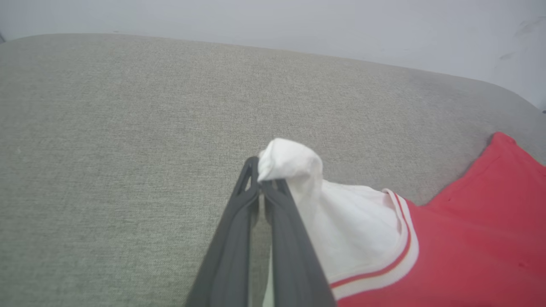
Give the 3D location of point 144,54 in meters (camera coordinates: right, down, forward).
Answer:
(-0.180, -0.132, 0.292)

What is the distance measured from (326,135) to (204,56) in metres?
0.218

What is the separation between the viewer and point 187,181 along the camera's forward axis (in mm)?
170

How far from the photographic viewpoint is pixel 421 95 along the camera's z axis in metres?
0.329

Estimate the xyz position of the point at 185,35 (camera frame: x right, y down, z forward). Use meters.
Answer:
(-0.203, -0.264, 0.487)

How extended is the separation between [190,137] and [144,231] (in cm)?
8.8

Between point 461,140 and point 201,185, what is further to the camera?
point 461,140

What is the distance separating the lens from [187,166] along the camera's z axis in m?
0.179

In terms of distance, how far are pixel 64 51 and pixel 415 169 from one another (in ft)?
1.538

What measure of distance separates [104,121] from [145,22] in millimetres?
389

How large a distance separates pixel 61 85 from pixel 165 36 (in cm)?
32.6

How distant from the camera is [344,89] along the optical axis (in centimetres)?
29.9

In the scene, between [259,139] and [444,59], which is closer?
[259,139]

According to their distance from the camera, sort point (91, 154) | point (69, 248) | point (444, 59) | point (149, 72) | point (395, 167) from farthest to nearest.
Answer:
point (444, 59) > point (149, 72) > point (395, 167) > point (91, 154) > point (69, 248)

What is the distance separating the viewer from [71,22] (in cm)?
44.5

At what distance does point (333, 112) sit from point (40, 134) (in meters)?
0.297

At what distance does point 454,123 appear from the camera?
29.2 centimetres

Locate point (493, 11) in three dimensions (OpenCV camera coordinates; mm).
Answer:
(581, -356, 502)

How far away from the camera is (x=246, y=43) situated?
51.6 centimetres

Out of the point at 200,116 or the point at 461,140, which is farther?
the point at 461,140

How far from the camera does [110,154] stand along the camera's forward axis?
175 millimetres

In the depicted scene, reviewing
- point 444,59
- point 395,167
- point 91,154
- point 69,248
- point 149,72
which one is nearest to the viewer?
point 69,248

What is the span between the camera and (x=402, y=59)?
0.591m
